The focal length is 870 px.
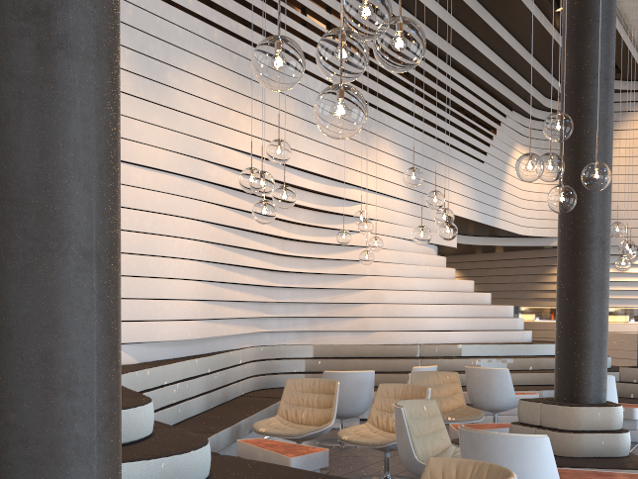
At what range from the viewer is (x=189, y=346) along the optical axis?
8238 mm

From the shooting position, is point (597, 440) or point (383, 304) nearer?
point (597, 440)

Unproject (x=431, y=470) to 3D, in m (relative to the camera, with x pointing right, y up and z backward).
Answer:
(0.47, -0.97, -3.57)

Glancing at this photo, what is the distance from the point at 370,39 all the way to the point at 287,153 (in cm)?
300

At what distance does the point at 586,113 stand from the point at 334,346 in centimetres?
557

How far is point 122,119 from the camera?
7079 millimetres

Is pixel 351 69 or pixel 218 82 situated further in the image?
pixel 218 82

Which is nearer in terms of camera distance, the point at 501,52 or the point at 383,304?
the point at 383,304

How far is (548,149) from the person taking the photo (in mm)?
18213

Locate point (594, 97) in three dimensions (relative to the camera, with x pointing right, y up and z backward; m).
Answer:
(1.95, 0.99, -6.29)

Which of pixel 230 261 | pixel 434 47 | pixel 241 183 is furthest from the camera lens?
pixel 434 47

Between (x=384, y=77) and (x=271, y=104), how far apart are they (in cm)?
298

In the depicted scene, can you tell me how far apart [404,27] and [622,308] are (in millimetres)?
17497

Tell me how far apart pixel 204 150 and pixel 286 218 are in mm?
1901

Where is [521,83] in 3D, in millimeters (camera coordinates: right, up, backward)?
(3671, 2790, -16152)

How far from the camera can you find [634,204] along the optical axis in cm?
1782

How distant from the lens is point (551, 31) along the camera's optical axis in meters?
14.4

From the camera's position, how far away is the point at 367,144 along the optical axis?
1118cm

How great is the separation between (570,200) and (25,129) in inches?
159

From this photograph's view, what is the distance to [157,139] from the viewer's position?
7.46 metres

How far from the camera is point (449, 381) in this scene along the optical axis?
8.54 m

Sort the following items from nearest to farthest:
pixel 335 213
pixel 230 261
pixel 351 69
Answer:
pixel 351 69 → pixel 230 261 → pixel 335 213

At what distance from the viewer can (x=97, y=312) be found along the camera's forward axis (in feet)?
5.11
